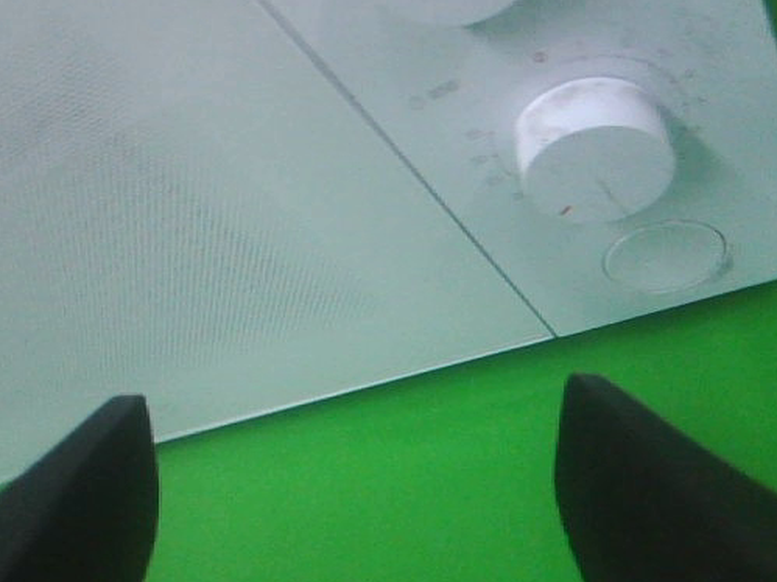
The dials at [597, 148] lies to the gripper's right.
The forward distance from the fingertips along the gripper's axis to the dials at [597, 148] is 8.1 centimetres.
